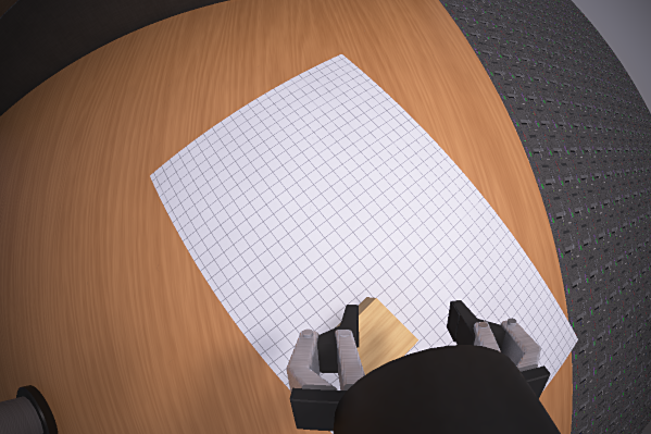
To bring the tool in line with point (429,331), nudge it right.
To bring the tool in line with point (501,108), nudge it right.
Distance from the fingertips to the cube at (380,335): six centimetres.
For pointing at point (429,331), the required shift in the wrist image is down.
The distance from the fingertips to point (391,95) is twenty-five centimetres.
In the gripper's forward direction, the gap from the tips to point (429,331) measures eight centimetres.
The forward offset of point (501,108) from the gripper's fingertips along the gripper's pointing direction is twenty-two centimetres.
